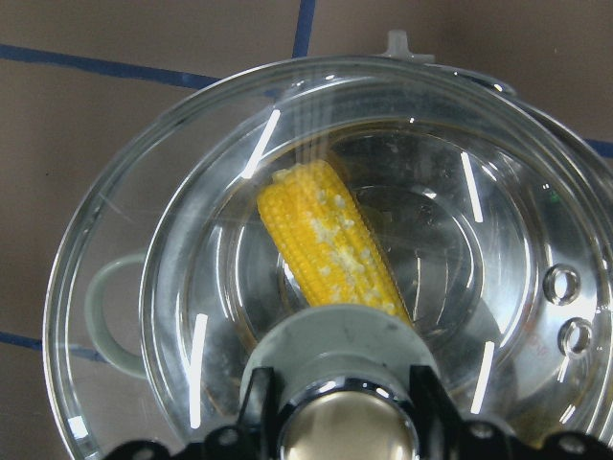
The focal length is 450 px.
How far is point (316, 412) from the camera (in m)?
0.126
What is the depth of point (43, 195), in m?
0.348
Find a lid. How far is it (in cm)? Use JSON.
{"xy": [384, 129], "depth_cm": 21.8}
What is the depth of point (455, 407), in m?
0.124
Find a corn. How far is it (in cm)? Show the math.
Position in the image: (311, 218)
Endpoints: (293, 274), (370, 233)
Span in pixels = sqrt((370 - 293)**2 + (274 - 233)**2) = 87 px
True span ~ 4.9 cm
Distance = focal length * true span / span in pixels = 450 * 4.9 / 87 = 25.3 cm
